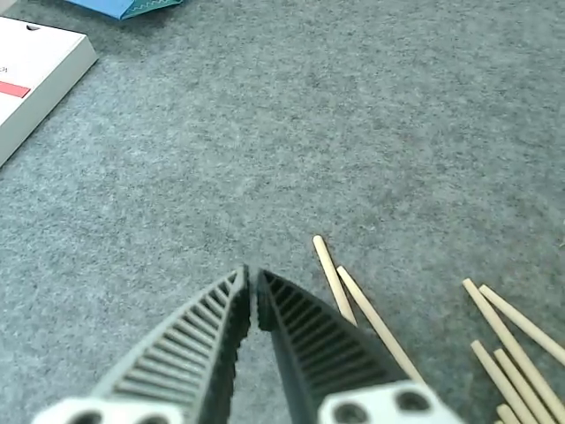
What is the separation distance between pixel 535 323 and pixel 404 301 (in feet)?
0.21

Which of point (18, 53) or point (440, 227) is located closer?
point (440, 227)

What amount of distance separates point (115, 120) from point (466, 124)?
24.6 cm

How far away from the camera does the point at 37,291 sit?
227 millimetres

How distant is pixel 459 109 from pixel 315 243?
0.14 metres

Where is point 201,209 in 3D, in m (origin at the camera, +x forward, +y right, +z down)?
(0.247, -0.049, -0.002)

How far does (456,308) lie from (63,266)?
22.0 centimetres

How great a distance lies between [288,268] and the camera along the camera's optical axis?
0.22 meters

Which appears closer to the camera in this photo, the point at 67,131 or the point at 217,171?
the point at 217,171

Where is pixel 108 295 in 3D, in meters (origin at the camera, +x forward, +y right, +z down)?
(0.223, -0.096, 0.046)

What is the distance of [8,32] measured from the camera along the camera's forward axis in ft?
1.05

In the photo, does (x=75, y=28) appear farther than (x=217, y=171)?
Yes

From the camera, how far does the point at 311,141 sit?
0.883ft

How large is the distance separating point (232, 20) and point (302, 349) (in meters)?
0.32

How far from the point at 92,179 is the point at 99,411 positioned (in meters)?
0.22

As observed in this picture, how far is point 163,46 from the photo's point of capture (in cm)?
33.5

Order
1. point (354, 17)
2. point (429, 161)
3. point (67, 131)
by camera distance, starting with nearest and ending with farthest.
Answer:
1. point (429, 161)
2. point (67, 131)
3. point (354, 17)

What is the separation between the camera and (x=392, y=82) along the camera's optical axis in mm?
292

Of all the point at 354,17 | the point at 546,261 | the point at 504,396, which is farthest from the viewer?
the point at 354,17

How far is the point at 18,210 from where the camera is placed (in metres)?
0.26

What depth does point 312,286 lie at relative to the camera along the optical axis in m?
0.22

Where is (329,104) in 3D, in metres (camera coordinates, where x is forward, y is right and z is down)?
(0.286, 0.035, -0.077)

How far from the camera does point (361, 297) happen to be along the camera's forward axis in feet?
0.68
